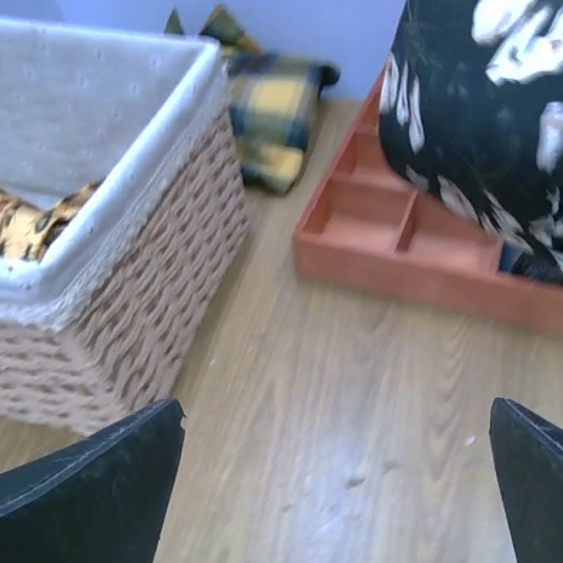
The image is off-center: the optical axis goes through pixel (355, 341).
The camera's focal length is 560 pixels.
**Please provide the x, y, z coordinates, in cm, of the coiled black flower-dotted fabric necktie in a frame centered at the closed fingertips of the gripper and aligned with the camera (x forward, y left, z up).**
(-0.7, -4.1, 8.7)

